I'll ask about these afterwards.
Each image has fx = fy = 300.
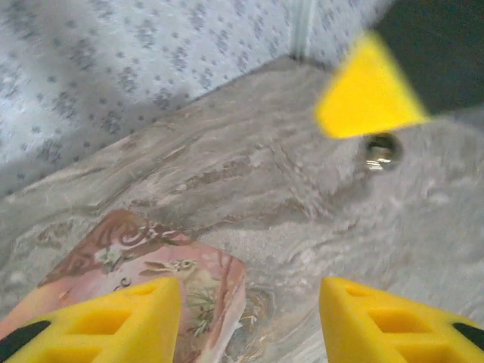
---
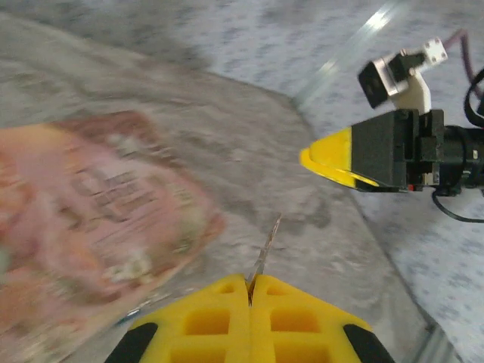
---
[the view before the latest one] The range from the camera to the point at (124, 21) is 48.5 cm.
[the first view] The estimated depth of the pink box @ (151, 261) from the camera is 30.3 cm.
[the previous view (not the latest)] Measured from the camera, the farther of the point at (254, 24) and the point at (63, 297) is the point at (254, 24).
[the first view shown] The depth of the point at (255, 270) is 38.4 cm.
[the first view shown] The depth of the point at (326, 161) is 51.1 cm.
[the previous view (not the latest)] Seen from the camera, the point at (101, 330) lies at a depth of 7.4 cm.
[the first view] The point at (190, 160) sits 52.3 cm from the camera.
